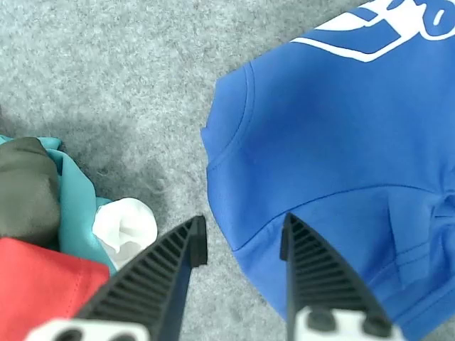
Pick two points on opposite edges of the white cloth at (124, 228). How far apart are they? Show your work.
Actual size ~ 3.7 cm
Endpoints: (101, 243), (151, 211)
Apparent size = sqrt((151 - 101)**2 + (243 - 211)**2) = 59 px
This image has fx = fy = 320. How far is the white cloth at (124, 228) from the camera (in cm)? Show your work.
Depth = focal length * actual size / apparent size = 320 * 3.7 / 59 = 20.1 cm
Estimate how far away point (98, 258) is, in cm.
18.6
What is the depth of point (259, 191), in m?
0.199
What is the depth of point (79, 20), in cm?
25.2
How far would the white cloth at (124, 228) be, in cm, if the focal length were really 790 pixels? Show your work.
Depth = focal length * actual size / apparent size = 790 * 3.7 / 59 = 49.5 cm
